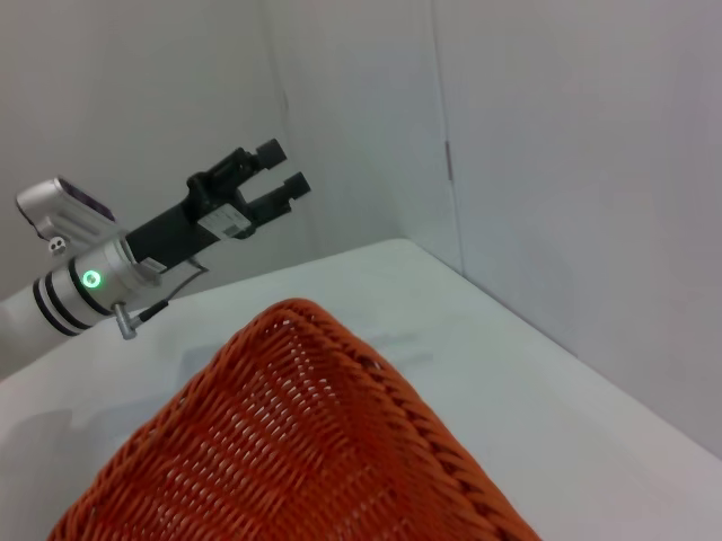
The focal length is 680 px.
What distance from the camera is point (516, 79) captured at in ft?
1.88

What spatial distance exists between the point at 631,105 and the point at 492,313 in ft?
1.07

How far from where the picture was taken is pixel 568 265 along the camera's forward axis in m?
0.58

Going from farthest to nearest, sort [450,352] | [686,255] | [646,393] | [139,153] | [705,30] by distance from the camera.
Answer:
[139,153], [450,352], [646,393], [686,255], [705,30]

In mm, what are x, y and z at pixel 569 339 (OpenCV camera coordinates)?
(182, 62, 623)

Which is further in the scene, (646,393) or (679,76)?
(646,393)

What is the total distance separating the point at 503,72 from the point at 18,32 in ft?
3.44

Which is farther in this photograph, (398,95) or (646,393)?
(398,95)

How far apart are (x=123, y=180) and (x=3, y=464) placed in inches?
34.59

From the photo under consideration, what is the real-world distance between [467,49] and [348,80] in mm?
424

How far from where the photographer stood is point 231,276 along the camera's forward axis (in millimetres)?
1574

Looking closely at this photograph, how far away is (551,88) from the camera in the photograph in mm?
525

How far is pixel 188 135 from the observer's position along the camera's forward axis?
4.733 feet

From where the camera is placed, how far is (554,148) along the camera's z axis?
548 mm

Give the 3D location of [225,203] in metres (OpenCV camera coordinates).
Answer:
(-0.134, -0.064, 0.636)

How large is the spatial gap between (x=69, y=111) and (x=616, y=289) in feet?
3.86

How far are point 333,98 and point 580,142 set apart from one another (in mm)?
705

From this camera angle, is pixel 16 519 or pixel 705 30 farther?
pixel 16 519

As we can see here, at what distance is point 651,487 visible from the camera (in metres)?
0.46

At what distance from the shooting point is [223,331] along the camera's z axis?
0.82m

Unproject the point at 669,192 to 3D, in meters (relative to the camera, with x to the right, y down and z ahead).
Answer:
(0.189, -0.050, 0.435)

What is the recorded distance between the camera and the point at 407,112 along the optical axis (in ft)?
2.77

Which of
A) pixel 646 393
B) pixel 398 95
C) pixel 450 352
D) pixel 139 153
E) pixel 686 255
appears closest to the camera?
pixel 686 255
